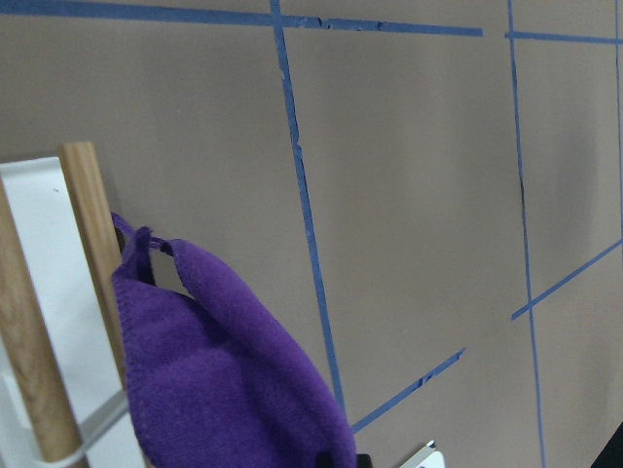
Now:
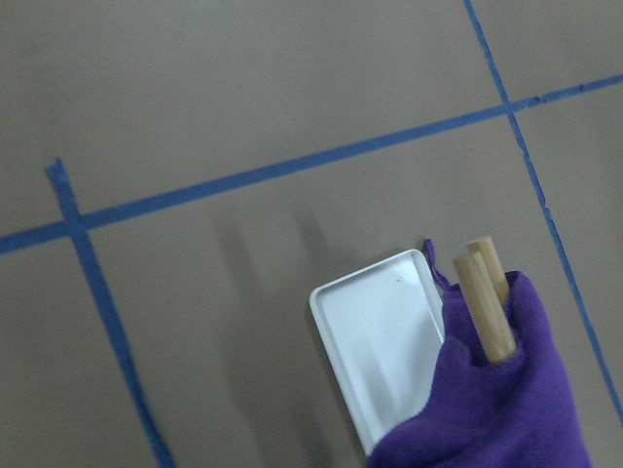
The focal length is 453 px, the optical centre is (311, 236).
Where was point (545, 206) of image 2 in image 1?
[297, 143]
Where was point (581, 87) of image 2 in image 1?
[380, 24]
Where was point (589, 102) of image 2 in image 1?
[384, 44]
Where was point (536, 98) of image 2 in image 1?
[318, 20]
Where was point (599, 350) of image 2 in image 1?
[322, 305]
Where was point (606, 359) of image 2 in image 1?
[329, 315]
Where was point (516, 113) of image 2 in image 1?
[286, 29]
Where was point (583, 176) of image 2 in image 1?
[354, 123]
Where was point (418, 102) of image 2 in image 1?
out of view
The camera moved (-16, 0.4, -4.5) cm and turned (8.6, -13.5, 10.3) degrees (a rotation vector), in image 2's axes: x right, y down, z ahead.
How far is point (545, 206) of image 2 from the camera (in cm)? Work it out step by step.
In image 1: (297, 143)
Lens distortion: small
Corrected for the turn = (297, 143) rotated by (-8.6, 13.5, -10.3) degrees = (393, 206)
Shift in x = 393 - 545 = -152 px
Pixels from centre = 393 - 311 = 82 px
Depth = (focal length * move right - pixels from centre * move ahead) / shift = (453 * (-16) - 82 * (-4.5)) / (-152) = (-7248 - (-369)) / (-152) = -6879 / (-152) = 45.3 cm
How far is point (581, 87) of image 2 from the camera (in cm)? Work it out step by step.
In image 1: (380, 24)
Lens distortion: small
Corrected for the turn = (380, 24) rotated by (-8.6, 13.5, -10.3) degrees = (453, 75)
Shift in x = 453 - 581 = -128 px
Pixels from centre = 453 - 311 = 142 px
Depth = (focal length * move right - pixels from centre * move ahead) / shift = (453 * (-16) - 142 * (-4.5)) / (-128) = (-7248 - (-639)) / (-128) = -6609 / (-128) = 51.6 cm
